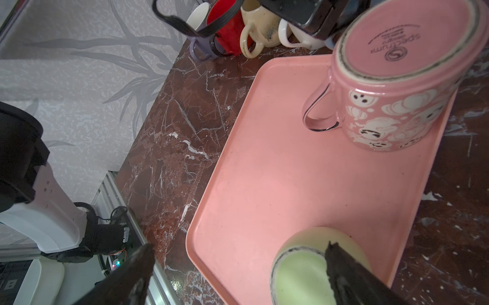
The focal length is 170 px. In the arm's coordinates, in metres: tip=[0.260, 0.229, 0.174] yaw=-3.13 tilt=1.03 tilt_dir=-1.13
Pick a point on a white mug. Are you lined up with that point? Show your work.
White mug: pixel (308, 42)
Where the gripper would land if lowered straight down: (278, 247)
Offset right in the image ≈ 0.053 m
Offset up in the image ≈ 0.280 m
Image right, in the arm's axes = (cos(yaw), sin(yaw)) = (cos(-3.13), sin(-3.13)) = (-1.000, -0.012)
Image up, in the arm's axes = (-sin(yaw), cos(yaw)) = (0.012, -1.000)
Move = offset right × image right + offset up × image up = 0.053 × (-1.000, -0.012) + 0.280 × (0.012, -1.000) = (-0.050, -0.281) m
New position = tip + move = (0.260, 0.229) + (-0.050, -0.281) = (0.210, -0.052) m
Distance to move = √((-0.050)² + (-0.281)²) = 0.285 m
Lined up (within 0.02 m)? 0.285 ≥ 0.02, so no
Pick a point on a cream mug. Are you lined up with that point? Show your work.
Cream mug: pixel (262, 21)
Where the gripper would land if lowered straight down: (278, 247)
Offset right in the image ≈ -0.004 m
Offset up in the image ≈ 0.324 m
Image right, in the arm's axes = (cos(yaw), sin(yaw)) = (cos(-3.13), sin(-3.13)) = (-1.000, -0.012)
Image up, in the arm's axes = (-sin(yaw), cos(yaw)) = (0.012, -1.000)
Move = offset right × image right + offset up × image up = -0.004 × (-1.000, -0.012) + 0.324 × (0.012, -1.000) = (0.008, -0.324) m
New position = tip + move = (0.260, 0.229) + (0.008, -0.324) = (0.268, -0.095) m
Distance to move = √(0.008² + (-0.324)²) = 0.324 m
Lined up (within 0.02 m)? 0.324 ≥ 0.02, so no
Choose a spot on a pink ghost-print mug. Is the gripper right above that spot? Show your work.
Pink ghost-print mug: pixel (406, 51)
Where the gripper would land if lowered straight down: (278, 247)
Offset right in the image ≈ 0.113 m
Offset up in the image ≈ 0.118 m
Image right, in the arm's axes = (cos(yaw), sin(yaw)) = (cos(-3.13), sin(-3.13)) = (-1.000, -0.012)
Image up, in the arm's axes = (-sin(yaw), cos(yaw)) = (0.012, -1.000)
Move = offset right × image right + offset up × image up = 0.113 × (-1.000, -0.012) + 0.118 × (0.012, -1.000) = (-0.112, -0.119) m
New position = tip + move = (0.260, 0.229) + (-0.112, -0.119) = (0.148, 0.110) m
Distance to move = √((-0.112)² + (-0.119)²) = 0.163 m
Lined up (within 0.02 m)? 0.163 ≥ 0.02, so no
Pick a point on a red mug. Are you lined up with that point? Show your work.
Red mug: pixel (228, 35)
Where the gripper would land if lowered straight down: (278, 247)
Offset right in the image ≈ -0.088 m
Offset up in the image ≈ 0.377 m
Image right, in the arm's axes = (cos(yaw), sin(yaw)) = (cos(-3.13), sin(-3.13)) = (-1.000, -0.012)
Image up, in the arm's axes = (-sin(yaw), cos(yaw)) = (0.012, -1.000)
Move = offset right × image right + offset up × image up = -0.088 × (-1.000, -0.012) + 0.377 × (0.012, -1.000) = (0.093, -0.376) m
New position = tip + move = (0.260, 0.229) + (0.093, -0.376) = (0.353, -0.147) m
Distance to move = √(0.093² + (-0.376)²) = 0.387 m
Lined up (within 0.02 m)? 0.387 ≥ 0.02, so no
